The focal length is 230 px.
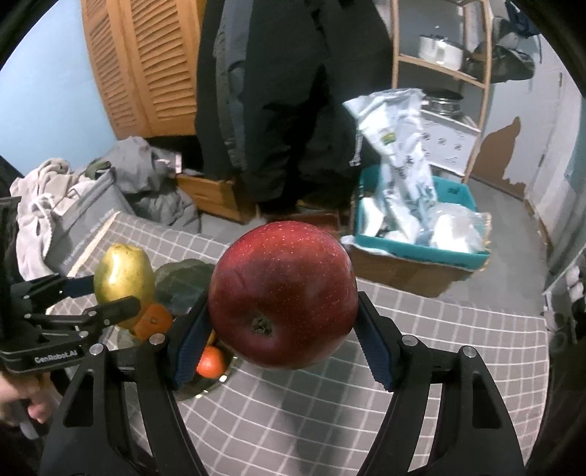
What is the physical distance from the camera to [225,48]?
0.37 meters

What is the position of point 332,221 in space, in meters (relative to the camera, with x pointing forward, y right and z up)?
(0.757, 0.165, 0.054)

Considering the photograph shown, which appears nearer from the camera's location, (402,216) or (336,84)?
(336,84)

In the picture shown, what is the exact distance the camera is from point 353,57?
367 mm

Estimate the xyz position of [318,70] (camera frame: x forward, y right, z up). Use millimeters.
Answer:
(387, 75, 358)

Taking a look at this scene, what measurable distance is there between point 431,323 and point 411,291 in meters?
0.28

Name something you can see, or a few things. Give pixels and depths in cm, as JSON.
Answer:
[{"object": "teal bin", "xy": [414, 249], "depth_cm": 42.1}, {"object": "big red apple", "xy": [284, 293], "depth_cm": 7.4}]

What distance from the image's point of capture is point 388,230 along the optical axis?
0.51 meters

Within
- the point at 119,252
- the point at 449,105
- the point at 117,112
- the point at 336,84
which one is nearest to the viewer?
the point at 119,252

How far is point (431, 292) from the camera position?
20.52 inches

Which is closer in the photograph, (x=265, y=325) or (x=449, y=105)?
(x=265, y=325)

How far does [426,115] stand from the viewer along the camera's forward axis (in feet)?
1.50

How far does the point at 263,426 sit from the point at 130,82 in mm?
1097

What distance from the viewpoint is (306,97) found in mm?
415

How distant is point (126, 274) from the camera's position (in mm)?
153

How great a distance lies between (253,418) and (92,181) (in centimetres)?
72.9

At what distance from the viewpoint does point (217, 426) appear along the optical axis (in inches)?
8.54

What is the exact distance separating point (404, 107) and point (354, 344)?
499 mm
